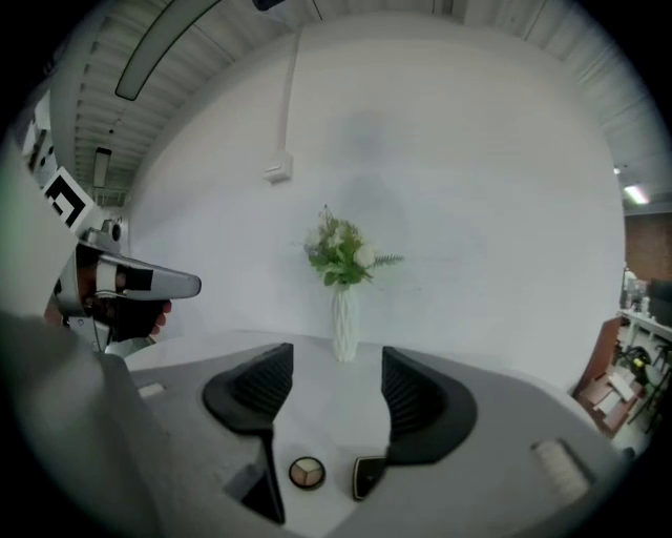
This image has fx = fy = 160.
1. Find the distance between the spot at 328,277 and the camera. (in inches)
The estimated depth of the spot at 328,277 from the camera is 12.7 in.
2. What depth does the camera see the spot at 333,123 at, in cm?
The camera sees the spot at 333,123 at a depth of 41.7 cm.
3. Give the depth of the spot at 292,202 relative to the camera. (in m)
From the viewpoint of this photo, the spot at 292,202 is 0.484 m away.
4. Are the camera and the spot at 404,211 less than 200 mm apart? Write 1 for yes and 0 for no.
0
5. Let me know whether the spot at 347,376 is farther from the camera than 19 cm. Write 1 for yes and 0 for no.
1
